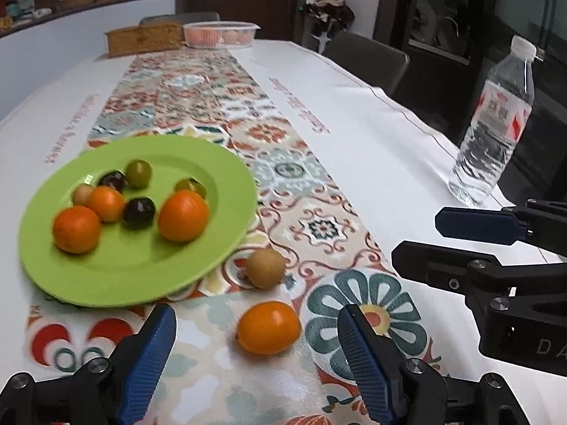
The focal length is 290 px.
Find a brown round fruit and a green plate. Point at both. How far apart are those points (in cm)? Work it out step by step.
Brown round fruit: pixel (264, 268), depth ≈ 19.1 cm
Green plate: pixel (108, 270), depth ≈ 19.3 cm
Offset across the image ≈ 11.3 cm
Depth offset = 19.3 - 19.1 = 0.2 cm
Straight-line distance = √(offset across the image² + depth offset²) = √(11.3² + 0.2²) = 11.3 cm
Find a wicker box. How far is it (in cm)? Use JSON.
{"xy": [143, 39], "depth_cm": 75.6}
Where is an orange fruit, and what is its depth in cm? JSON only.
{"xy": [268, 326], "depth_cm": 15.6}
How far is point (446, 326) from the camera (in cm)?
18.4
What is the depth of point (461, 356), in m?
0.17
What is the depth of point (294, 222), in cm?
25.3
